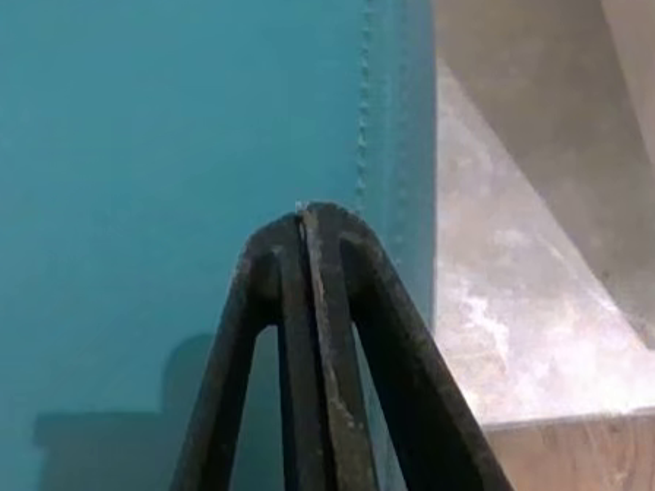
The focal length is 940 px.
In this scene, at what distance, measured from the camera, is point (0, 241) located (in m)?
0.164

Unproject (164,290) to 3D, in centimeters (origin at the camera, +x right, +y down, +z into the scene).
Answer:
(-2.8, 0.8, 15.8)

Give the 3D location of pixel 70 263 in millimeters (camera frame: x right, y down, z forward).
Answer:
(-45, 3, 162)

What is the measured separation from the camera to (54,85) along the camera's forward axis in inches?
7.12

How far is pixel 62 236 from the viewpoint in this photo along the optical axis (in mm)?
164

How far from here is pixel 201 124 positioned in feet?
0.573

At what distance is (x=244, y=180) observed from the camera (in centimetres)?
16.9

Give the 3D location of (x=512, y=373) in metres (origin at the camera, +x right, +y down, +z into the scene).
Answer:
(0.132, 0.094, 0.704)

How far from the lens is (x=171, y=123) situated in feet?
0.574

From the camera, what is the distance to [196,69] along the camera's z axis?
18.1 centimetres

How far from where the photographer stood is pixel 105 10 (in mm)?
190

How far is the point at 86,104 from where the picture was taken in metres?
0.178
